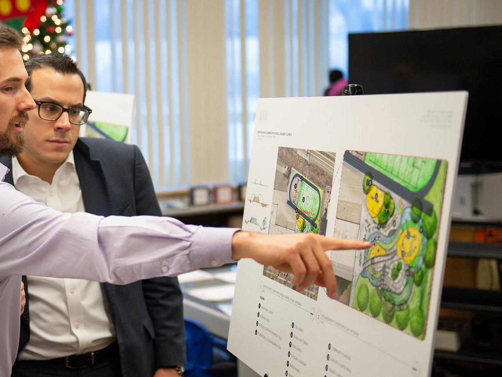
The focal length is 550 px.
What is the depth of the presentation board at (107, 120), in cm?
277.7
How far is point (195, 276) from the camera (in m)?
3.44
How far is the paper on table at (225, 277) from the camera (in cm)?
344.7
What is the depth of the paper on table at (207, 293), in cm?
297.7
